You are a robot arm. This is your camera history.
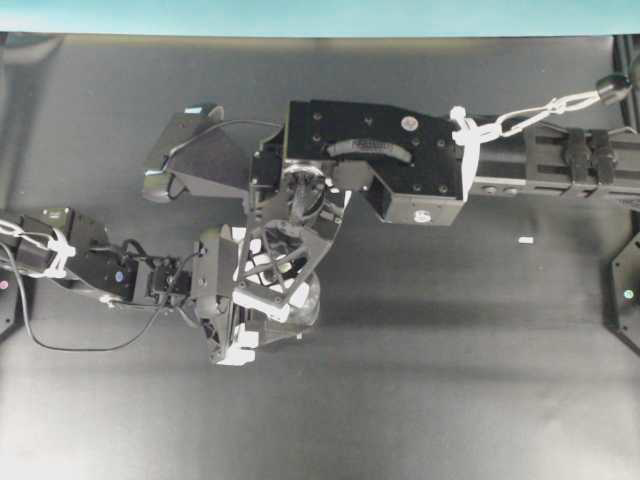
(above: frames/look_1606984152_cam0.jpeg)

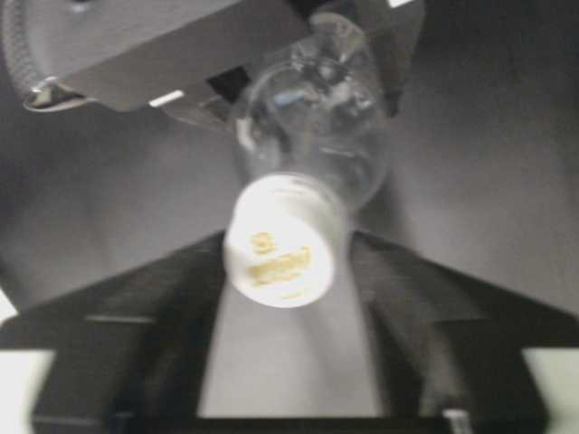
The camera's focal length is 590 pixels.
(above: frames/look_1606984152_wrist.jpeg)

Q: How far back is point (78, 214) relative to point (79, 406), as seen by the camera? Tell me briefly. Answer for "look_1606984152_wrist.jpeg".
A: By about 13.4 inches.
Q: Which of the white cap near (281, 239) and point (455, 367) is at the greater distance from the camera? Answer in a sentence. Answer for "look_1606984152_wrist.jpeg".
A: That's the white cap near (281, 239).
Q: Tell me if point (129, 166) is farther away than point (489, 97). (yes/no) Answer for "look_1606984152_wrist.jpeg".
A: yes
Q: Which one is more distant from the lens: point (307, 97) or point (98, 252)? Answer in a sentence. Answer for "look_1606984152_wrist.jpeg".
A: The farther one is point (98, 252).
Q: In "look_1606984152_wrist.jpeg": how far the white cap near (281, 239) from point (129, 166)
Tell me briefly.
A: Close to 10.3 inches.
